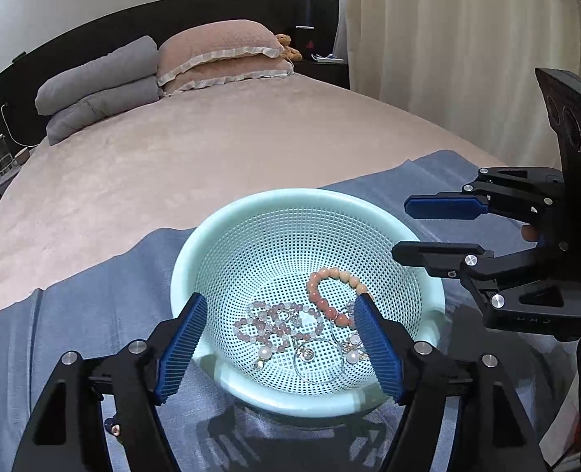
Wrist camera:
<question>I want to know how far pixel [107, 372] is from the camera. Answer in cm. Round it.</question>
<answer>6</answer>
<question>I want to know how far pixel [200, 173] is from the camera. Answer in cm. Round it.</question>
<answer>42</answer>
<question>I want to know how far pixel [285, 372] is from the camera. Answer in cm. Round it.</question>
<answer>19</answer>
